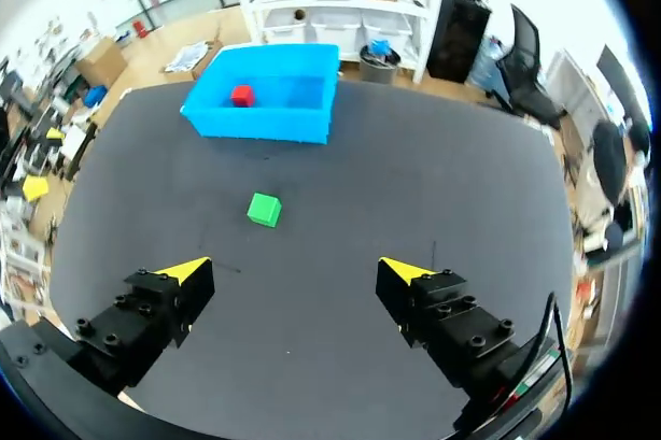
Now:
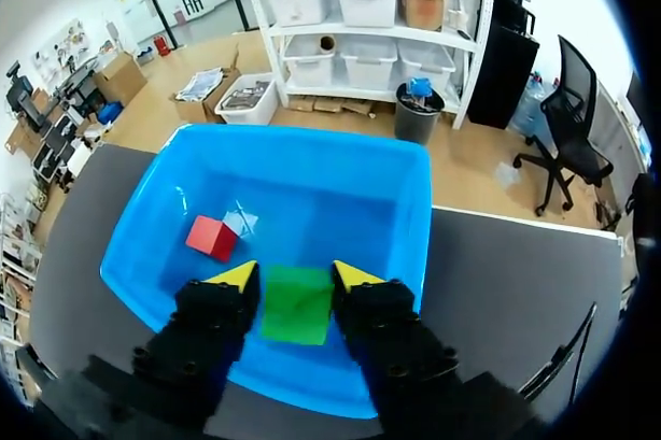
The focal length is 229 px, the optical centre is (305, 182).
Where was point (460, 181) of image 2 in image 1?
hidden
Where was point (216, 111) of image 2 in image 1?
hidden
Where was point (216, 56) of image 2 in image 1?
[193, 33]
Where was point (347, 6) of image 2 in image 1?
out of view
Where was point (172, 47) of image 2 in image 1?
[150, 29]
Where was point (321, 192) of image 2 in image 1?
[299, 77]
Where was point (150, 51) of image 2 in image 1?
[128, 34]
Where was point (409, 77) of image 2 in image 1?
[371, 40]
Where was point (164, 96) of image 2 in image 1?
[146, 73]
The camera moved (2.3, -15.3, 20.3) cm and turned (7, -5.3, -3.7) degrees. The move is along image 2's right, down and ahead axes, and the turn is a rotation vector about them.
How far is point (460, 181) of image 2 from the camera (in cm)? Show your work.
In image 1: hidden, so can't triangulate
Depth by eye ≈ 95.4 cm
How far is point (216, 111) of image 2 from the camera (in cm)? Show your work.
In image 1: hidden, so can't triangulate
Depth by eye ≈ 126.5 cm
